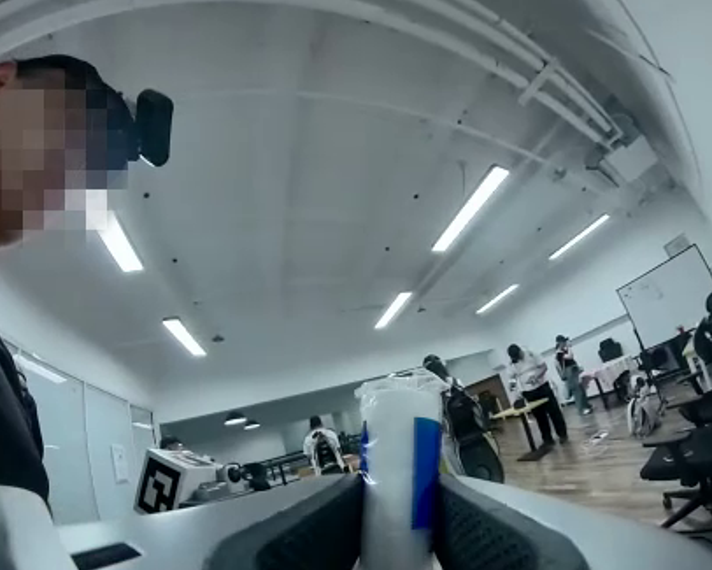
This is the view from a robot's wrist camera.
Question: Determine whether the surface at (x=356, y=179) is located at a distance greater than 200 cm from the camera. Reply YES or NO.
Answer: YES.

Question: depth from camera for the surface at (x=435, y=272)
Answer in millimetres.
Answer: 4895 mm.

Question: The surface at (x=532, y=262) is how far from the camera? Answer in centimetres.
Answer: 521.6 cm.

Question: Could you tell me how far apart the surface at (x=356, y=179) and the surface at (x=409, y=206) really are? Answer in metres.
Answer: 0.859 m.

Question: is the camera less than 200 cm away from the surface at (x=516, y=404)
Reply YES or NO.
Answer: NO.

